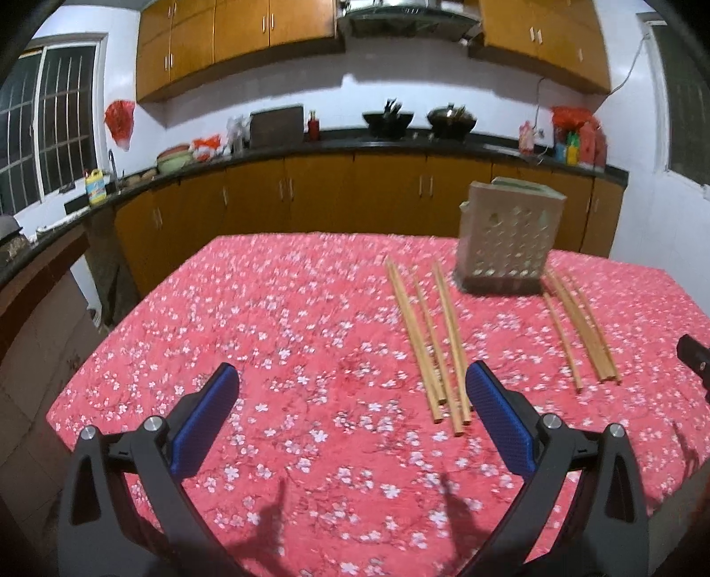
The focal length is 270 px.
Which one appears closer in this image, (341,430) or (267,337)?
(341,430)

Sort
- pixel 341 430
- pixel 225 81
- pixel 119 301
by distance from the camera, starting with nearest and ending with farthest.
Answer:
pixel 341 430, pixel 119 301, pixel 225 81

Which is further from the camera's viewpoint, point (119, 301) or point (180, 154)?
point (180, 154)

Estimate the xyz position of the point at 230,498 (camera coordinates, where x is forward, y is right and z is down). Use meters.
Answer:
(0.132, -0.085, 0.144)

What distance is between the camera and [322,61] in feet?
4.626

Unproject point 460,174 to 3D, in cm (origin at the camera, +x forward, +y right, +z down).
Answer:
(127.5, 56.3, -61.1)

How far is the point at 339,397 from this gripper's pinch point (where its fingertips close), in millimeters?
98

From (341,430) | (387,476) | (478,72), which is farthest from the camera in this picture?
(478,72)

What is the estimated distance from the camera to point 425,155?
124.6cm

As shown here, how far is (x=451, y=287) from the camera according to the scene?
34.6 cm

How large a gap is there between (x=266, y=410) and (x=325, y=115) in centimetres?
195.5

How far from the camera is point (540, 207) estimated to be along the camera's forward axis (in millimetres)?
259

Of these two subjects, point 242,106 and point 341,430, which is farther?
point 242,106

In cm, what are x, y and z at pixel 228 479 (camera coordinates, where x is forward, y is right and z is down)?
(14.5, -9.0, 13.6)

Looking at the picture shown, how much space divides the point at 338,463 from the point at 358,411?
0.157 ft

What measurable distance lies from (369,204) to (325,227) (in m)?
0.285

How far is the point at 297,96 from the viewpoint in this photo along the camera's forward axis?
1563mm

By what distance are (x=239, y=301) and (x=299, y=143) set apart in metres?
1.608

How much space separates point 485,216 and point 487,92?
1915 millimetres

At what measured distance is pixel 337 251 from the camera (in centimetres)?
44.4

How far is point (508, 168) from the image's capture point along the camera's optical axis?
3.977 ft

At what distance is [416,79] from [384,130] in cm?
58.9

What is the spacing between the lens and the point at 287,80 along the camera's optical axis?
4.902ft

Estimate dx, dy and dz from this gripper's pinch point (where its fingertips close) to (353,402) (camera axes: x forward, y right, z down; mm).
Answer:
(77, 0, 57)

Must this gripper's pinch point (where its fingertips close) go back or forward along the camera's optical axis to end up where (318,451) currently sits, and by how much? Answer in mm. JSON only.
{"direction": "forward", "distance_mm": 40}

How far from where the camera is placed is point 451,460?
0.513 ft

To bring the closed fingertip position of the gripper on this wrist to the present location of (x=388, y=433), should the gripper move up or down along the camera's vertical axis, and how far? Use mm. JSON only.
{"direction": "down", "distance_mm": 72}
